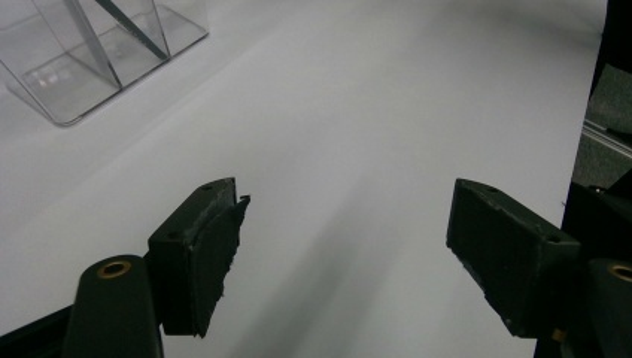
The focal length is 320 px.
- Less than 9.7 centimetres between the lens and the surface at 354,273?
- no
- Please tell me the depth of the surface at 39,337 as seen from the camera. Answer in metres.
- about 0.058 metres
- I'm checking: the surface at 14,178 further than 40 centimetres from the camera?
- no
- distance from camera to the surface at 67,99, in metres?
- about 0.188 metres
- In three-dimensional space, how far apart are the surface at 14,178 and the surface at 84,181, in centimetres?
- about 3.5 centimetres
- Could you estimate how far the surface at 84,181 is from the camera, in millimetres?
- about 180 millimetres
